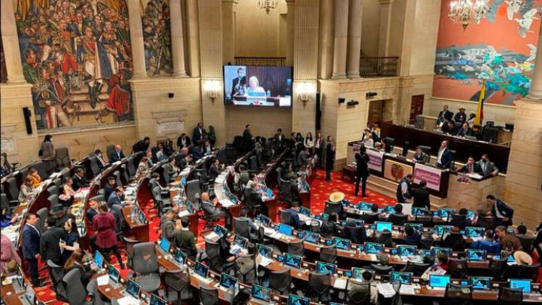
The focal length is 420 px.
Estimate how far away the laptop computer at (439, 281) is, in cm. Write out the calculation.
Edges: (428, 281), (450, 281)
True size: about 40.2 cm
Size in pixels = 450 - 428 = 22 px
Depth = focal length * true size / size in pixels = 420 * 40.2 / 22 = 767.5 cm
